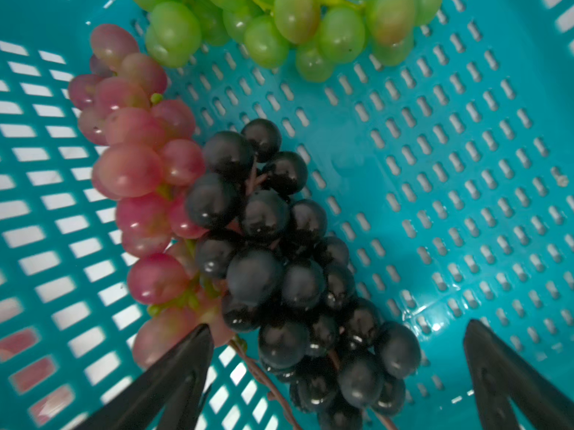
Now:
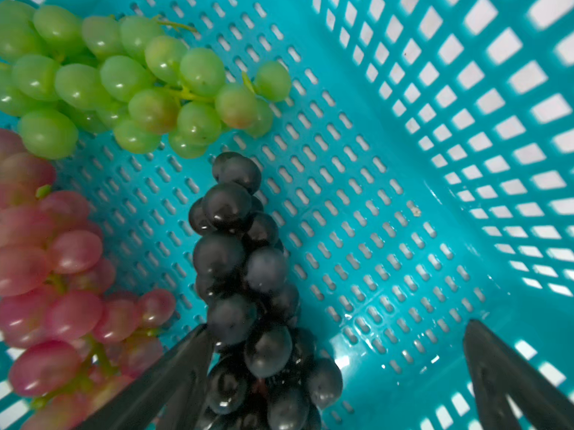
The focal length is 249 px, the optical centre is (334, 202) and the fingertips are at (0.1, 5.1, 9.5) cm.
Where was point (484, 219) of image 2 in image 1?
out of view
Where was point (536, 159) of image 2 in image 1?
out of view
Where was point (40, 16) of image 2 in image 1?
out of view
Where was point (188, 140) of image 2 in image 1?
[327, 54]
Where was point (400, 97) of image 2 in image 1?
out of view
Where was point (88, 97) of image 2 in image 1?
out of view
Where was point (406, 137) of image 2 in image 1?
out of view
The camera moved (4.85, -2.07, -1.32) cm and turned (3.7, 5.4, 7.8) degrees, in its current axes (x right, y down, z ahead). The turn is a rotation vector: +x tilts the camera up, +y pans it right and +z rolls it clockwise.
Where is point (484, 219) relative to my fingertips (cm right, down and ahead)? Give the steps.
Same point in image 1: out of view, so can't triangulate
Estimated depth ≈ 12.5 cm
Right of the camera = (x − centre x) × depth / focal length = (484 − 334) × 12.5 / 249 = 7.5 cm
Down from the camera = (y − centre y) × depth / focal length = (219 − 202) × 12.5 / 249 = 0.9 cm
Offset = (right, down, depth) − fingertips = (7.5, 0.9, 12.5) − (0.1, 5.1, 9.5) = (7.4, -4.2, 3.0) cm
Between the fingers? no
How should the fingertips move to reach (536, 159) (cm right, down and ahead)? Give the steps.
Same point in image 1: out of view, so can't triangulate
Estimated depth ≈ 8.4 cm
Right of the camera ≈ 6.9 cm
Down from the camera ≈ -1.3 cm
Offset = (right, down, depth) − fingertips = (6.9, -1.3, 8.4) − (0.1, 5.1, 9.5) = (6.8, -6.4, -1.1) cm
Between the fingers? no
